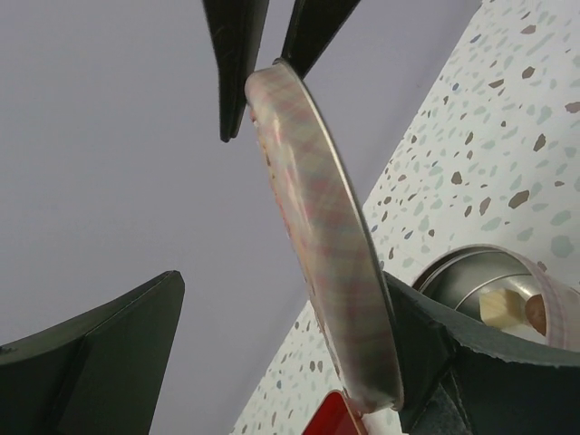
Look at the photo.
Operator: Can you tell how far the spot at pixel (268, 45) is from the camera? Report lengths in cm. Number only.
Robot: 56
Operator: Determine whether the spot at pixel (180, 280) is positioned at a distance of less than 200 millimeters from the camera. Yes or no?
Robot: Yes
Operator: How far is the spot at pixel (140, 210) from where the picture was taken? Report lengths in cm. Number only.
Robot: 58
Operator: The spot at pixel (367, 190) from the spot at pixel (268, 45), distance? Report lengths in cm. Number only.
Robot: 29
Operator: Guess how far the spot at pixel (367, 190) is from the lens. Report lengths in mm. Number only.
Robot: 635
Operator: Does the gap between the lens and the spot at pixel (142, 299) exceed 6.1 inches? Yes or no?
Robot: No
